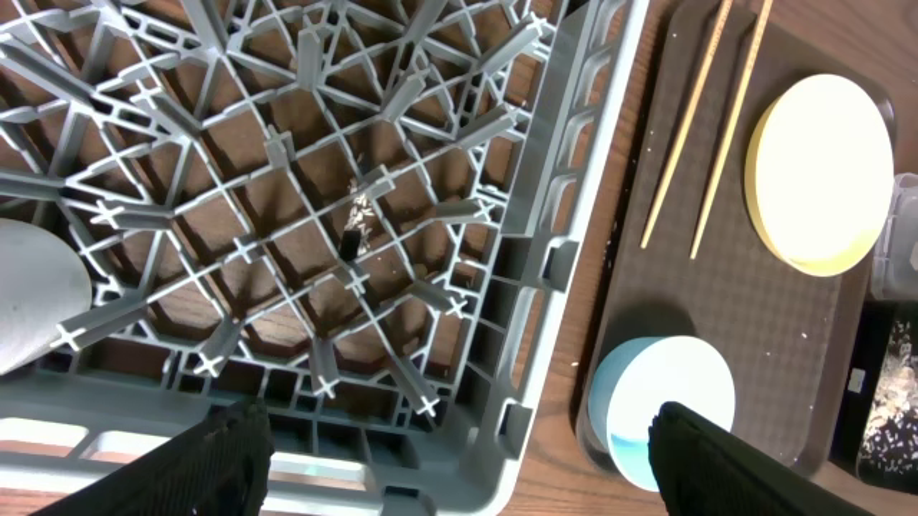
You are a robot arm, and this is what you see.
How far forward until the jaws are level with the wooden chopstick near (703, 222)? Answer: About 0.307 metres.
How far must the fingertips go to be at the grey dish rack near (419, 456)? Answer: About 0.216 metres.
left or right of the jaws: the wooden chopstick near (703, 222) Answer: Right.
